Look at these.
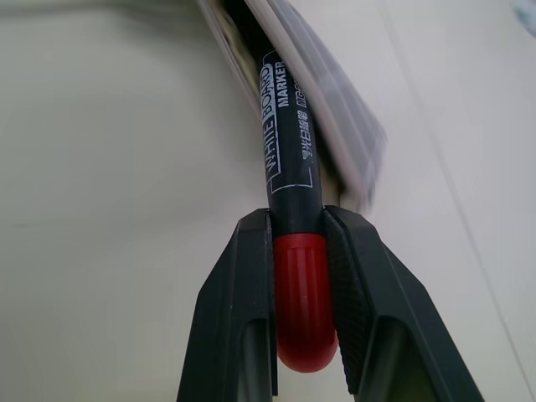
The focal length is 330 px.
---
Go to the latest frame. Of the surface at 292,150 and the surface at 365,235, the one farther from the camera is the surface at 292,150.
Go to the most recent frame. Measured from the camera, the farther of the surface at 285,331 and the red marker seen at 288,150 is the red marker seen at 288,150.
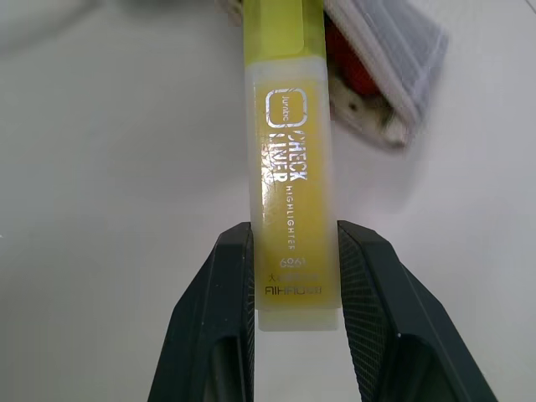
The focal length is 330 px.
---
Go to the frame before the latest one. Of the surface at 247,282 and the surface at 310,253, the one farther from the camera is the surface at 310,253.
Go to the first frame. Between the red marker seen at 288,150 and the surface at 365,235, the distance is 41 mm.
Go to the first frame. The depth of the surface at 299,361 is 78 mm.
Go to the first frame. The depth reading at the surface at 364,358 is 62 mm.
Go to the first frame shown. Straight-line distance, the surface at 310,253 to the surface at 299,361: 26 mm.
